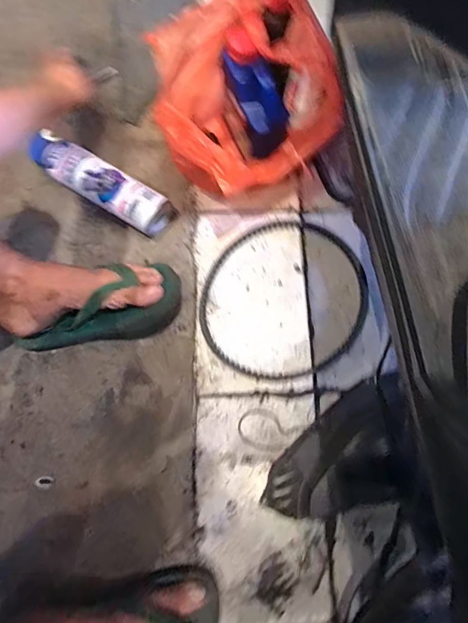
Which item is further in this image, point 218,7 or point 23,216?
point 23,216

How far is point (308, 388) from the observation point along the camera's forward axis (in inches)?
25.03

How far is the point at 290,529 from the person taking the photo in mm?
604

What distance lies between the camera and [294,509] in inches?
23.05

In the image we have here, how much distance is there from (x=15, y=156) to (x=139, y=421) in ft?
1.58

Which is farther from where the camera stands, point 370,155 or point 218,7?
point 218,7

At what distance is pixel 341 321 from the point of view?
0.65 m

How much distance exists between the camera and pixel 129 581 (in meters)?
0.57

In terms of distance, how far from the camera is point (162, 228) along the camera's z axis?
64.3 centimetres

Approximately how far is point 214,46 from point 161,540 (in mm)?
680

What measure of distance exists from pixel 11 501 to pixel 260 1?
2.428 ft

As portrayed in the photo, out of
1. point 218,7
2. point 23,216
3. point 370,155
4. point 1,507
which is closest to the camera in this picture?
point 370,155

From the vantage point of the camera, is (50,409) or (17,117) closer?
(17,117)

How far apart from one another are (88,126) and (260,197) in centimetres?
32.4

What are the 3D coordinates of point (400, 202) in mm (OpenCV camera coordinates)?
(157, -105, 359)

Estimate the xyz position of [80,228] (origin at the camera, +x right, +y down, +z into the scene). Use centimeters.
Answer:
(-24.7, -14.2, 64.8)

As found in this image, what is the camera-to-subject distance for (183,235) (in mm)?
655

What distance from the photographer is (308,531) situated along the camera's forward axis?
60.3 centimetres

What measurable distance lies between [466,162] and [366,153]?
9.6 centimetres

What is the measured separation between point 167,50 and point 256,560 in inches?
27.71

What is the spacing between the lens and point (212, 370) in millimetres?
638

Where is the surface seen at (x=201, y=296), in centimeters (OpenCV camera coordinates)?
(-5.0, -3.1, 65.2)

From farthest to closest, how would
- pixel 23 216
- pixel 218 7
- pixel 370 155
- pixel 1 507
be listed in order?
pixel 23 216, pixel 1 507, pixel 218 7, pixel 370 155
